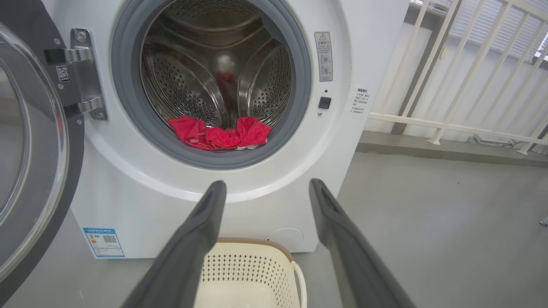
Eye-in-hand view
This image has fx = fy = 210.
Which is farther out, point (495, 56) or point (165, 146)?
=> Point (495, 56)
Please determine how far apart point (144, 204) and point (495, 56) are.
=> Roughly 2107 millimetres
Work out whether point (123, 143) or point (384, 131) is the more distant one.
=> Point (384, 131)
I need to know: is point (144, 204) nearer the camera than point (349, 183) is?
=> Yes
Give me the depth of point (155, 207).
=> Roughly 515 millimetres
